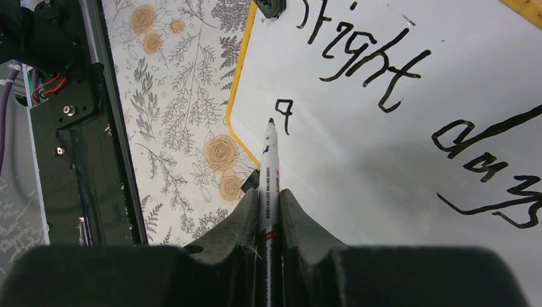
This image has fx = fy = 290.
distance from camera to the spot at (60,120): 38.2 centimetres.
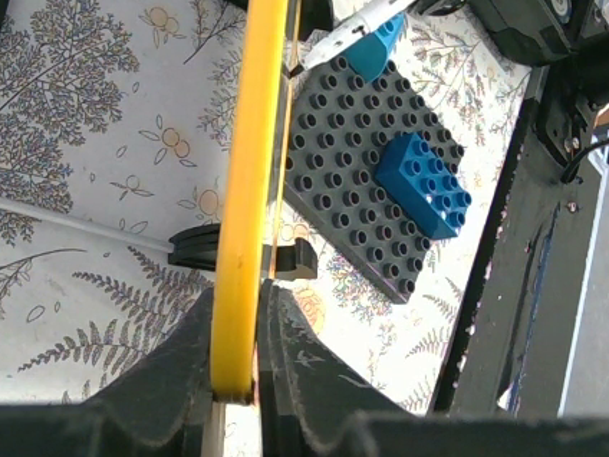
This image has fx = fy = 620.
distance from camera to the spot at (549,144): 53.1 centimetres.
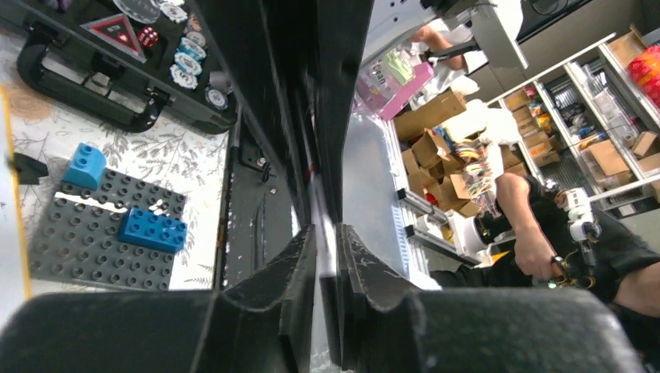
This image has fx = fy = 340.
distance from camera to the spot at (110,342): 3.1 centimetres.
